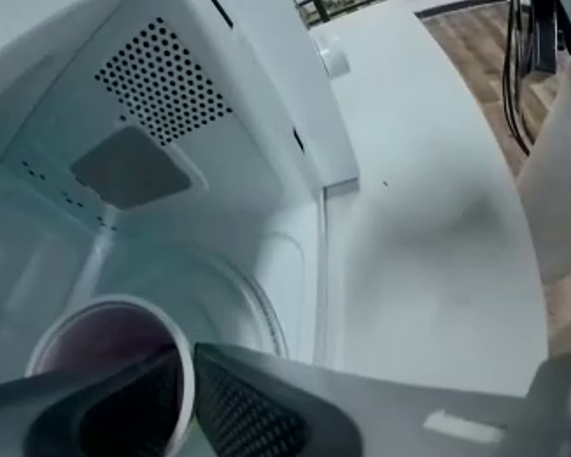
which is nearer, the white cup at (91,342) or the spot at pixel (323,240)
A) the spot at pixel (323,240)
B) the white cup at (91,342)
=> B)
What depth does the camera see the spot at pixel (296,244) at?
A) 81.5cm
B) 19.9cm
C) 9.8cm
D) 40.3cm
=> B)
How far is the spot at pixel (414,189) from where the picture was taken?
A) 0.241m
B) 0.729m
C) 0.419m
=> A)
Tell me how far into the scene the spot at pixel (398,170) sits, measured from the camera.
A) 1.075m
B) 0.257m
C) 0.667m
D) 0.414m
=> B)
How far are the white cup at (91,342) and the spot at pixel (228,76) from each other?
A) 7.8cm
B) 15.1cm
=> B)
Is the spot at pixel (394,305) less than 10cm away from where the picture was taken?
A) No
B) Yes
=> A)
